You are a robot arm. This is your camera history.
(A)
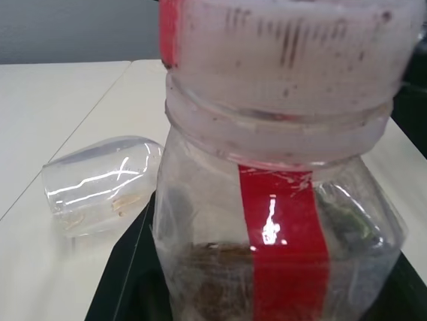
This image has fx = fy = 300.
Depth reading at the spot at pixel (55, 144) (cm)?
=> 35.3
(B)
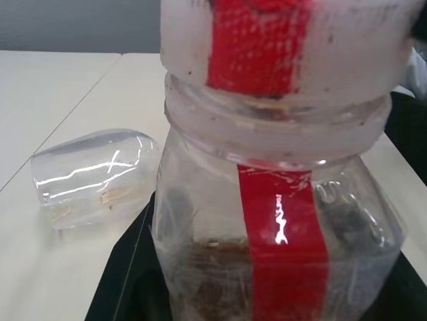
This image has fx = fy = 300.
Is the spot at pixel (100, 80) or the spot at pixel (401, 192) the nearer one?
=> spot at pixel (401, 192)
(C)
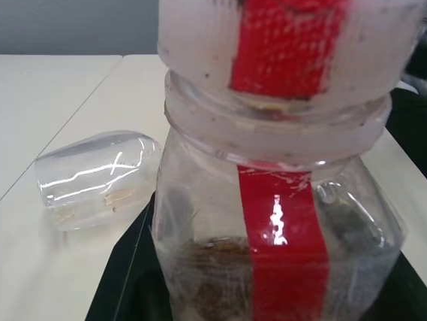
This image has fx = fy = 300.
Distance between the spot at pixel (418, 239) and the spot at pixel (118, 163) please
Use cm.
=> 24.2
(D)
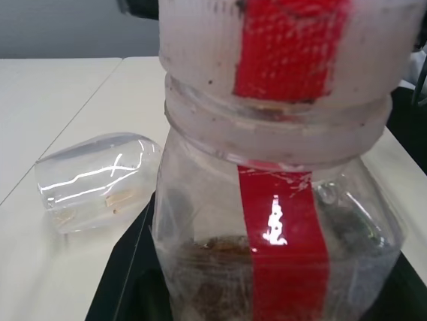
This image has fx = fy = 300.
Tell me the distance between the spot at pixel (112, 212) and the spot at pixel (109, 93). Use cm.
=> 27.2
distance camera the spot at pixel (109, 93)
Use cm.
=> 44.4
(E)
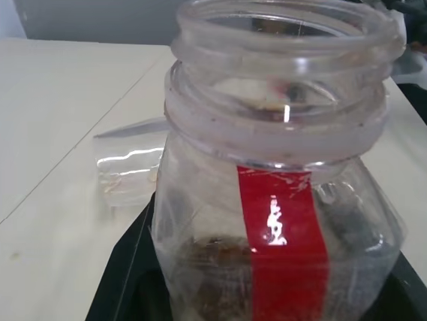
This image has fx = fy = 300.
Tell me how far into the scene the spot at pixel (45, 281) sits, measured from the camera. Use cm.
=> 19.7
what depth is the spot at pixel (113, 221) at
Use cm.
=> 23.7
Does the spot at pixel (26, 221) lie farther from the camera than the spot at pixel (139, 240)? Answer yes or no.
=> Yes
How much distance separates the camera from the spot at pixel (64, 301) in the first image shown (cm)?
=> 19.5
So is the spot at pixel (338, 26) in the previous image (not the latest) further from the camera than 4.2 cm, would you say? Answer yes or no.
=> Yes
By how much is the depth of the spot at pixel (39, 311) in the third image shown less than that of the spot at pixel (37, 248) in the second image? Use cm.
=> 3.3
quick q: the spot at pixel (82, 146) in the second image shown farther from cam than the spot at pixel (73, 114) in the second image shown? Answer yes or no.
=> No
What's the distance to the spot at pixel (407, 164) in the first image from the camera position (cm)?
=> 29.4
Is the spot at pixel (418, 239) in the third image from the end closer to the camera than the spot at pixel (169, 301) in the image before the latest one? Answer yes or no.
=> No
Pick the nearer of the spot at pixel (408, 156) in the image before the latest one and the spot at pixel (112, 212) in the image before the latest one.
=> spot at pixel (112, 212) in the image before the latest one
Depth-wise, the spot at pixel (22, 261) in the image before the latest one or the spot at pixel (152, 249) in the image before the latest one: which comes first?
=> spot at pixel (152, 249) in the image before the latest one
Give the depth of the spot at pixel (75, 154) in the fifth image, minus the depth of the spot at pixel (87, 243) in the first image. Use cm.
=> 8.2
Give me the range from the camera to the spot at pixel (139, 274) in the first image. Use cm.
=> 6.1
